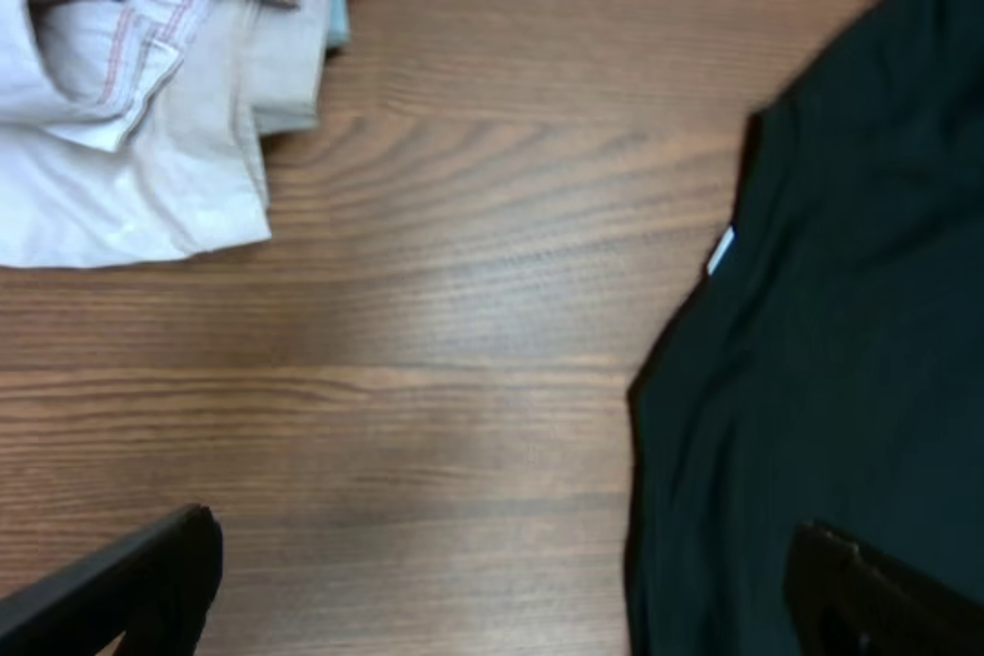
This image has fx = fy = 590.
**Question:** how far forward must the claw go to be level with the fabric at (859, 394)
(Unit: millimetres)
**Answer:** 212 millimetres

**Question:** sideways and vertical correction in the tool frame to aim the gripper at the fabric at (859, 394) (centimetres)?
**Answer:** right by 20 centimetres; down by 11 centimetres

